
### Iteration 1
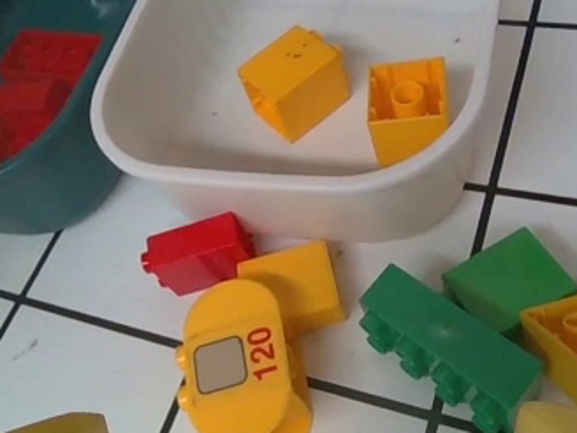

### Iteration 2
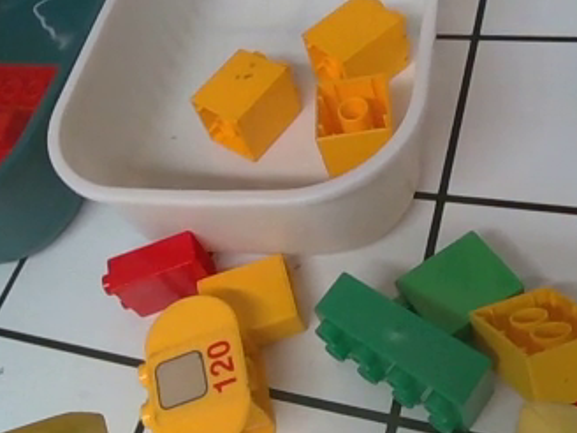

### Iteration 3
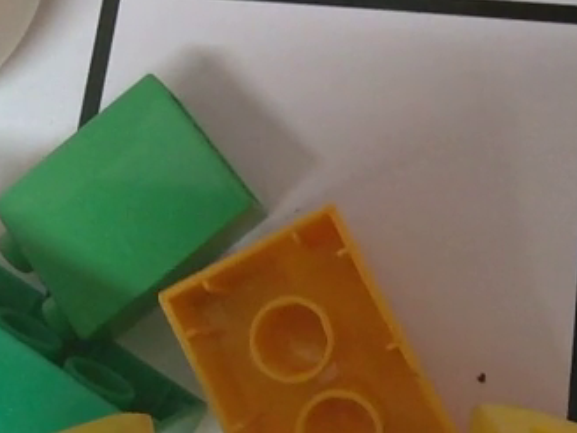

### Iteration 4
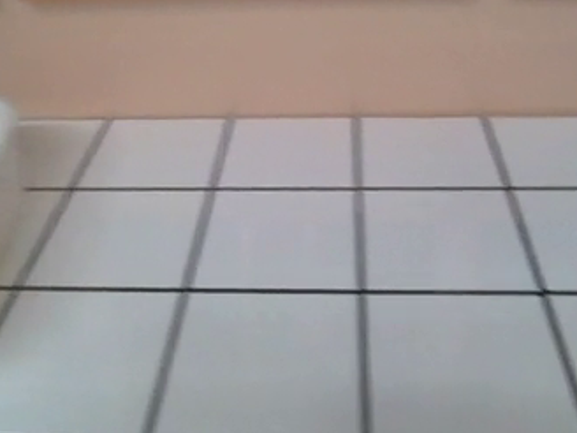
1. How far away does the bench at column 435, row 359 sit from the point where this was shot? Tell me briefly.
Its depth is about 35.0 centimeters.
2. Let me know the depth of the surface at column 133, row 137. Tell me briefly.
53.5 centimeters, roughly.
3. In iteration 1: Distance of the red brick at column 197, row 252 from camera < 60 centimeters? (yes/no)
Yes
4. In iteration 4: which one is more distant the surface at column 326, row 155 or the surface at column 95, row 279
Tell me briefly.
My answer is the surface at column 326, row 155.
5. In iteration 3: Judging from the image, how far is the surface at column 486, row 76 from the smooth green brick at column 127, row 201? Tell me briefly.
Just about 7.1 centimeters.
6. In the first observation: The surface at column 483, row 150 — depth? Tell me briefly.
That's 30.7 centimeters.
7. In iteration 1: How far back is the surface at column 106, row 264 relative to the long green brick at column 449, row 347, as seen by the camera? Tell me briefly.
Close to 9.5 centimeters.
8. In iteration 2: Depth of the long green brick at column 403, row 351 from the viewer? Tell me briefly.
It's roughly 24.1 centimeters from the lens.
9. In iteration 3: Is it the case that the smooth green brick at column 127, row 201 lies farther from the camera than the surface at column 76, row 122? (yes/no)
No
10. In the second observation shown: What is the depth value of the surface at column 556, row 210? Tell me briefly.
It's roughly 28.9 centimeters from the lens.
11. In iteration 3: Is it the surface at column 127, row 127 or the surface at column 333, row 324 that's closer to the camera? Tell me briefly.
The surface at column 333, row 324 is nearer the lens.
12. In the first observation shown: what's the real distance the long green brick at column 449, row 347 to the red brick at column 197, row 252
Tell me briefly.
Approximately 10.6 centimeters.
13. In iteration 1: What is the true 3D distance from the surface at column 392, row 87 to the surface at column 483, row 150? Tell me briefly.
It comes to 5.5 centimeters.
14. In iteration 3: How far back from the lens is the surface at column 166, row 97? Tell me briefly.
12.4 centimeters or so.
